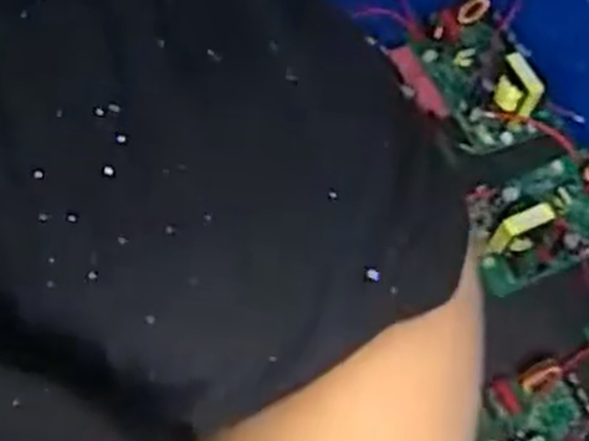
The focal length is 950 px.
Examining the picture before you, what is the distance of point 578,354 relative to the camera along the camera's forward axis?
0.764 metres

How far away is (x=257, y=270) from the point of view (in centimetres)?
21.9

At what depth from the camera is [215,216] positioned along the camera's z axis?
0.205 meters

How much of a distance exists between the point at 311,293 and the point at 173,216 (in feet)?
0.165

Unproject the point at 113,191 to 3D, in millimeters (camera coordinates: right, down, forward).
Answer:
(-34, -5, 182)

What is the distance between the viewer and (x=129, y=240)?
190 mm

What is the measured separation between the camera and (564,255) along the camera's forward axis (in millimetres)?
795

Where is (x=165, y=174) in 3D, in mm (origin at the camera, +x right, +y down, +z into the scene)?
(-25, -9, 190)

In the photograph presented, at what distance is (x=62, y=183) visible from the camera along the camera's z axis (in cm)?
17.2

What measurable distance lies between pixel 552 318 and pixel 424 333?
532 millimetres

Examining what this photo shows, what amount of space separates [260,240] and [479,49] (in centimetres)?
70.9

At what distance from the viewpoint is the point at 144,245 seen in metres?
0.194

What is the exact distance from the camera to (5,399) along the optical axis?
6.87 inches

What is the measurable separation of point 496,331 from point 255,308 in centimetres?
59.1

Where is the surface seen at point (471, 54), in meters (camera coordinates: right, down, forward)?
(0.164, -0.153, 0.878)

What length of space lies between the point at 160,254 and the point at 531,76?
26.76 inches

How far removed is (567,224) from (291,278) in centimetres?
61.2

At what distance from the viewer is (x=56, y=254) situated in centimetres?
17.8
